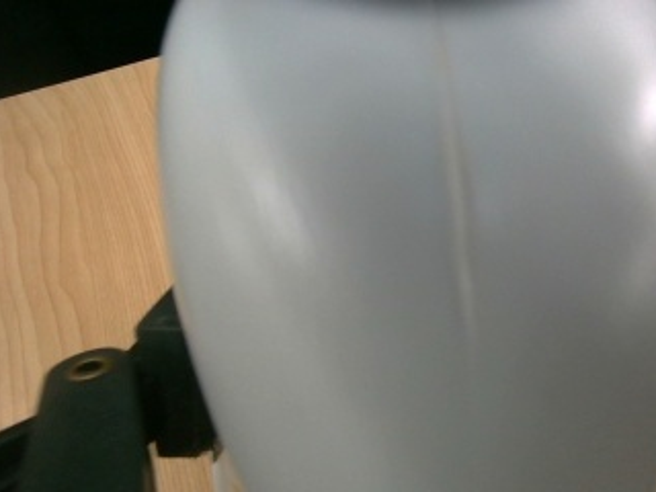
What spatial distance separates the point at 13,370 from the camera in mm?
250

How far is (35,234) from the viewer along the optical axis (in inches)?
12.40

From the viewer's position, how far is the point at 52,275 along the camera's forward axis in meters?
0.291

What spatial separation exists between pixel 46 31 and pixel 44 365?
1108mm

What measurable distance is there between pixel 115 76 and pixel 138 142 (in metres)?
0.119

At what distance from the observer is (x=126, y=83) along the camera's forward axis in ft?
1.434

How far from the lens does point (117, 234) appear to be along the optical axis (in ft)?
1.012

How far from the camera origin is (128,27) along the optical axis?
109.0cm

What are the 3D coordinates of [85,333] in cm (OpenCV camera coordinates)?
(-13.7, 5.0, 26.1)

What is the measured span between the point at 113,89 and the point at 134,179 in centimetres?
14.2

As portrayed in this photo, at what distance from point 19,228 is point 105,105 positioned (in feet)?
0.491

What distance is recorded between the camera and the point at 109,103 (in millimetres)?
416

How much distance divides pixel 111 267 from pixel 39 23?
1.058 meters

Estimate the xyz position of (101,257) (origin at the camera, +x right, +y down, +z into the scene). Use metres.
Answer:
(-0.146, 0.007, 0.297)

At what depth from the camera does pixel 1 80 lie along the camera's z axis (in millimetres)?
1075

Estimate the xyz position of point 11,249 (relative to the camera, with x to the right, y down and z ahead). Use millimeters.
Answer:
(-210, 2, 309)

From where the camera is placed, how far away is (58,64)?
1120 millimetres
